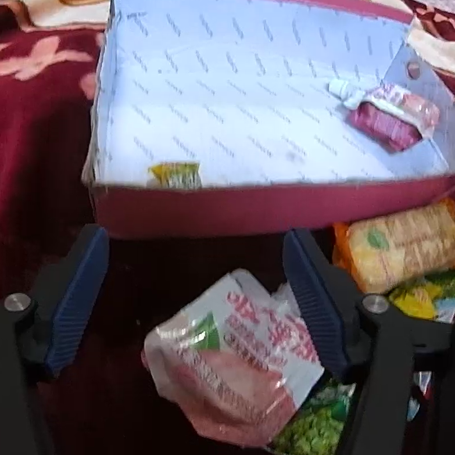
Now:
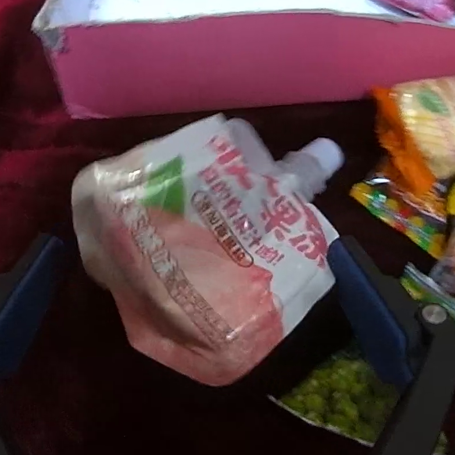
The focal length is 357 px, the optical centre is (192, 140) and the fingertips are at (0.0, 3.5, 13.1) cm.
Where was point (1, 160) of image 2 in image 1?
[42, 262]
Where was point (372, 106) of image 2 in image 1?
[333, 237]
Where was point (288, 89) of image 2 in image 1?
[269, 226]
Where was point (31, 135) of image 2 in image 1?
[66, 244]
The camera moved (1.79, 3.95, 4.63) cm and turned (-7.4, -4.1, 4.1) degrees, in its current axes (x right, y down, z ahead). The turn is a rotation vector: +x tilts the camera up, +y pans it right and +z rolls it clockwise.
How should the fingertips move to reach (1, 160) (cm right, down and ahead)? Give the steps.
Same point in image 1: (42, 262)
Lens distortion: noticeable, but triangulation still works here
With the camera's turn undone = (42, 262) rotated by (7.4, 4.1, -4.1) degrees = (83, 219)
Shift in x = 83 - 1 = 82 px
Pixels from centre = 83 - 192 = -109 px
Depth = (focal length * move right - pixels from centre * move ahead) / shift = (357 * 1.79 - (-109) * 4.63) / 82 = (639.03 - (-504.67)) / 82 = 1143.7 / 82 = 13.9 cm
Right of the camera: about -8.3 cm
Down from the camera: about 0.8 cm
From the fingertips = (right, down, depth) - fingertips = (-8.3, 0.8, 13.9) - (0.0, 3.5, 13.1) = (-8.3, -2.7, 0.8) cm
Is that point where the fingertips would close? no
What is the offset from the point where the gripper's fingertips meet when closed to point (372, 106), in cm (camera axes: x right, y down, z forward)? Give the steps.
Same point in image 1: (333, 237)
Lens distortion: too large to triangulate
Depth by eye: about 15.3 cm
Right of the camera: about 8.5 cm
Down from the camera: about -1.6 cm
From the fingertips = (right, down, depth) - fingertips = (8.5, -1.6, 15.3) - (0.0, 3.5, 13.1) = (8.5, -5.1, 2.2) cm
Is that point where the fingertips would close? no
